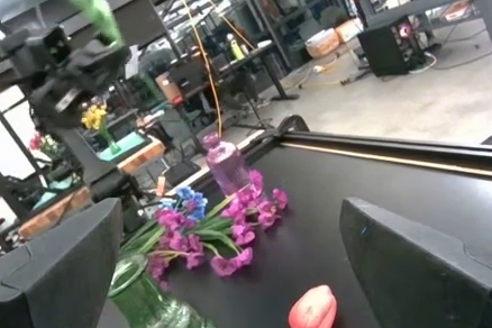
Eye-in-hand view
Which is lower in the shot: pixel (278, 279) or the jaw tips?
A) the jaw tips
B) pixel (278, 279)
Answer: B) pixel (278, 279)
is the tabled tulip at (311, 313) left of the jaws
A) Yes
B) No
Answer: B) No
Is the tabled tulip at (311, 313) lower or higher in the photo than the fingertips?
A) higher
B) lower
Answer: B) lower
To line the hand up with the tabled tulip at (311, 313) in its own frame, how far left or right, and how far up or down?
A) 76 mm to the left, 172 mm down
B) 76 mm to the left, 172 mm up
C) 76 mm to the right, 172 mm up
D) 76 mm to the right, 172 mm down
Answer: D) 76 mm to the right, 172 mm down
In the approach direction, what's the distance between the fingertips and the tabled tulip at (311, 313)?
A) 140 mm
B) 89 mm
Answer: A) 140 mm
